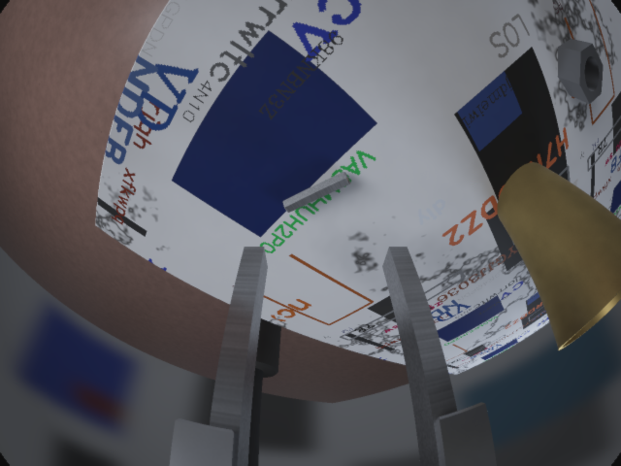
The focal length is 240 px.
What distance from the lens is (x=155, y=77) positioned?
0.086 meters

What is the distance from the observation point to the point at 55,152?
0.808 m

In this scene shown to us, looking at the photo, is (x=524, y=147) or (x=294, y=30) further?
(x=524, y=147)

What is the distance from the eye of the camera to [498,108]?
0.094 metres

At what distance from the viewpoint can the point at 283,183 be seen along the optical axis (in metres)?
0.132

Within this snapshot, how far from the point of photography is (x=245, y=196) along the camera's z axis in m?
0.137

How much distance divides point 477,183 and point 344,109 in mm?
101

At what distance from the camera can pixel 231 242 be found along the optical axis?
161 mm

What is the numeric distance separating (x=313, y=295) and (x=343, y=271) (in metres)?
0.040

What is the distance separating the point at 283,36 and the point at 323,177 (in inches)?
3.07

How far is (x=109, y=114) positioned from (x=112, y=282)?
1.633 metres

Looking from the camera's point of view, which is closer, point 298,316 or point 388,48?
point 388,48

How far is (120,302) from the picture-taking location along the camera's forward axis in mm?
1861

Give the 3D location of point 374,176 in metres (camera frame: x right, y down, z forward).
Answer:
(0.036, -0.032, 0.128)

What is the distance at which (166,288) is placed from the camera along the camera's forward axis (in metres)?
1.622

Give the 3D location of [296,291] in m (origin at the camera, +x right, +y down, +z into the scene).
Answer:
(-0.012, 0.050, 0.198)

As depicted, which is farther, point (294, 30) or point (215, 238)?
point (215, 238)
